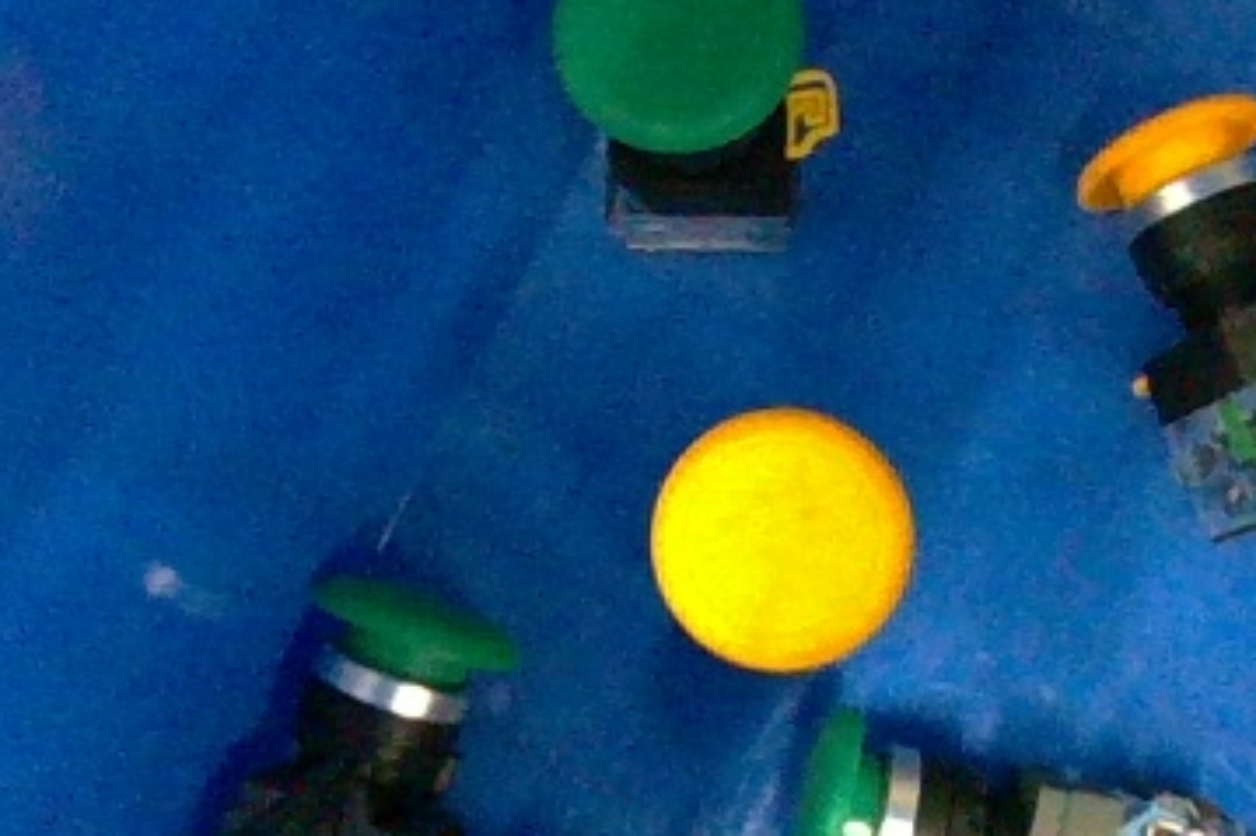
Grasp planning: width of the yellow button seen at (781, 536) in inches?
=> roughly 1.5 inches
